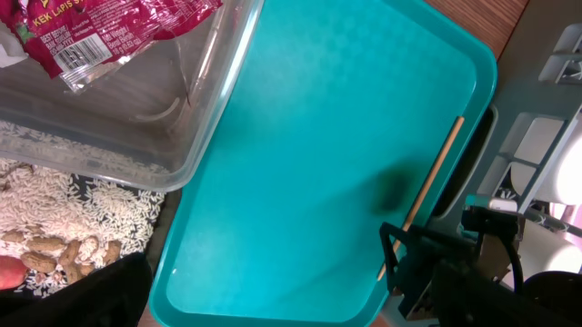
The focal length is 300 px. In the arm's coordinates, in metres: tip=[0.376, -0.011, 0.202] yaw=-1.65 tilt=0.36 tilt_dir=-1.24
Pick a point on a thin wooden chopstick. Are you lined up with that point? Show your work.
Thin wooden chopstick: at (459, 121)
Going straight down, the gripper lands at: (220, 134)
Gap right in the picture ~ 0.288 m
Gap up in the picture ~ 0.003 m
Picture right, in the arm's axes = (cos(yaw), sin(yaw)) = (cos(-1.65), sin(-1.65)) = (-0.079, -0.997)
Picture up, in the arm's axes = (-sin(yaw), cos(yaw)) = (0.997, -0.079)
Move = gap right * picture right + gap up * picture up = 0.288 * (-0.079, -0.997) + 0.003 * (0.997, -0.079) = (-0.020, -0.287) m
Target = tip + move = (0.376, -0.011) + (-0.020, -0.287) = (0.356, -0.298) m
Length of the move = sqrt((-0.020)**2 + (-0.287)**2) = 0.288 m
Lined up (within 0.02 m)? 0.288 >= 0.02, so no
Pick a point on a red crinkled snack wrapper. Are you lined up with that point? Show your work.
Red crinkled snack wrapper: at (77, 33)
Going straight down, the gripper lands at: (220, 134)
Gap right in the picture ~ -0.094 m
Gap up in the picture ~ 0.083 m
Picture right, in the arm's axes = (cos(yaw), sin(yaw)) = (cos(-1.65), sin(-1.65)) = (-0.079, -0.997)
Picture up, in the arm's axes = (-sin(yaw), cos(yaw)) = (0.997, -0.079)
Move = gap right * picture right + gap up * picture up = -0.094 * (-0.079, -0.997) + 0.083 * (0.997, -0.079) = (0.090, 0.087) m
Target = tip + move = (0.376, -0.011) + (0.090, 0.087) = (0.466, 0.076) m
Length of the move = sqrt(0.090**2 + 0.087**2) = 0.125 m
Lined up (within 0.02 m)? 0.125 >= 0.02, so no
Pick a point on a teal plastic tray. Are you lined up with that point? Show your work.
Teal plastic tray: at (365, 72)
Going straight down, the gripper lands at: (220, 134)
Gap right in the picture ~ 0.151 m
Gap up in the picture ~ 0.059 m
Picture right, in the arm's axes = (cos(yaw), sin(yaw)) = (cos(-1.65), sin(-1.65)) = (-0.079, -0.997)
Picture up, in the arm's axes = (-sin(yaw), cos(yaw)) = (0.997, -0.079)
Move = gap right * picture right + gap up * picture up = 0.151 * (-0.079, -0.997) + 0.059 * (0.997, -0.079) = (0.047, -0.155) m
Target = tip + move = (0.376, -0.011) + (0.047, -0.155) = (0.423, -0.166) m
Length of the move = sqrt(0.047**2 + (-0.155)**2) = 0.162 m
Lined up (within 0.02 m)? 0.162 >= 0.02, so no
